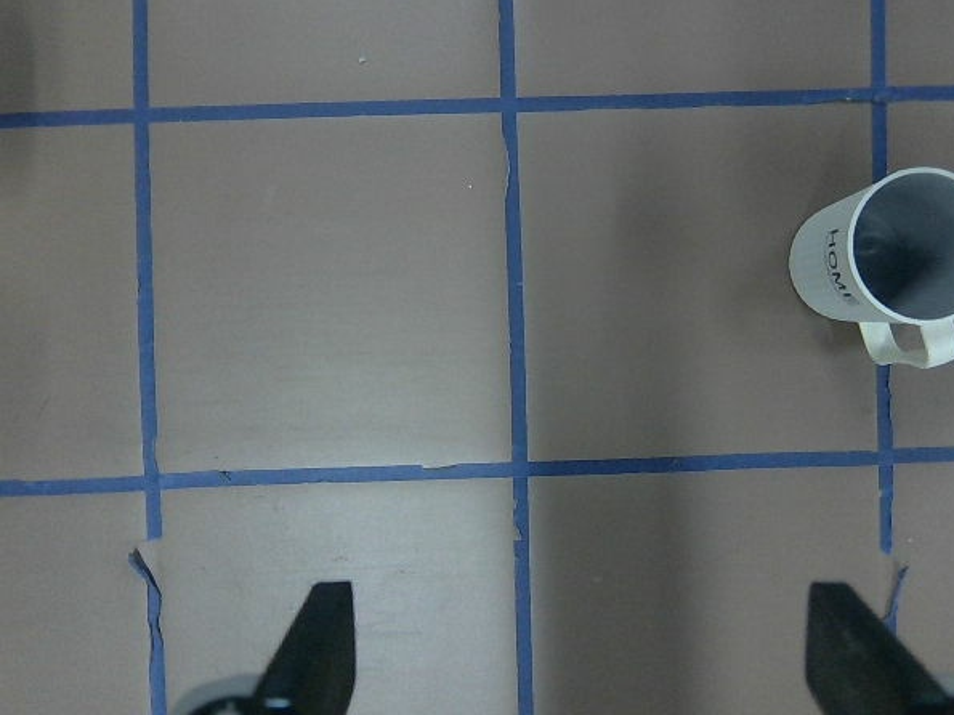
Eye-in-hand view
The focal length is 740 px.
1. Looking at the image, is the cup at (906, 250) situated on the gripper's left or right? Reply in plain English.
right
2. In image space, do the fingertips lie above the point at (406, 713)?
Yes.
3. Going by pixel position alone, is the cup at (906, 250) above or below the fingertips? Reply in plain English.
The cup at (906, 250) appears above the fingertips in the photo.
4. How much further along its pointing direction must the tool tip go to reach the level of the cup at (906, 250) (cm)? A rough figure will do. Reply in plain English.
32cm ahead.
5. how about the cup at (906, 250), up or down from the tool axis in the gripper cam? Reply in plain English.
The answer is up.
